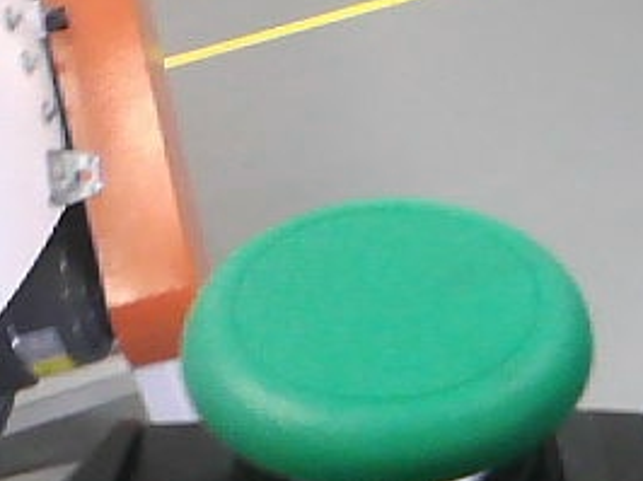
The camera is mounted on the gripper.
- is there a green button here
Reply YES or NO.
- YES
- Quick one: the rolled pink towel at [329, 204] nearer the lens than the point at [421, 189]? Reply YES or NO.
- Rolled pink towel not visible
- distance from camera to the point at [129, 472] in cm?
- 11 cm
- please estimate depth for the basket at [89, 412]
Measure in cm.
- Not in frame
